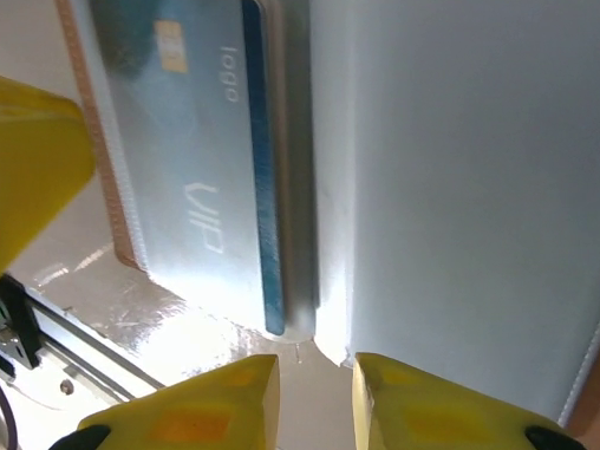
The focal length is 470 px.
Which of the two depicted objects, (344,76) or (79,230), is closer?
(344,76)

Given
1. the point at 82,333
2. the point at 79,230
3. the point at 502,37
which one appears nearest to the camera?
the point at 502,37

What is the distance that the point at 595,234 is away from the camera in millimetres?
73

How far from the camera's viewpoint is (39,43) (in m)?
0.150

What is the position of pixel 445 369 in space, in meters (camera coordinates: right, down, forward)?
(0.033, 0.032, 0.104)

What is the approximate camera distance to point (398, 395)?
0.240 feet

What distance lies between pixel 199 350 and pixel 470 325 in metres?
0.122

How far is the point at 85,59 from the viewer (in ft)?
0.417

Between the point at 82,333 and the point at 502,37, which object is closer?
the point at 502,37

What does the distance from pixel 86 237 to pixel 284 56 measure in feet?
0.469

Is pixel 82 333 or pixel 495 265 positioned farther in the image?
pixel 82 333

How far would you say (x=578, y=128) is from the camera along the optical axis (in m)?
0.068

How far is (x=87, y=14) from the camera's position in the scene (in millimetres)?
118

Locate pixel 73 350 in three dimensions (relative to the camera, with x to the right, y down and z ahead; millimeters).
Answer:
(-133, 74, 277)

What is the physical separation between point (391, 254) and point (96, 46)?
9.3 centimetres

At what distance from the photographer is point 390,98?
0.082 m

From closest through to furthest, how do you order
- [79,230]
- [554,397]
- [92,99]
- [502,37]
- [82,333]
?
[502,37]
[554,397]
[92,99]
[79,230]
[82,333]

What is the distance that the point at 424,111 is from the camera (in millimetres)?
80

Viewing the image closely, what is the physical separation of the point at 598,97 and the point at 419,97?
27 mm

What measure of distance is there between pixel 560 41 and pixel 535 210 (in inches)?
1.06

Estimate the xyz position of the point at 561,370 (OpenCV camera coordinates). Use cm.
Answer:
(5.0, 2.8, 8.8)

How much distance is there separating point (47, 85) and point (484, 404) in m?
0.163

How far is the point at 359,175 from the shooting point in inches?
3.66
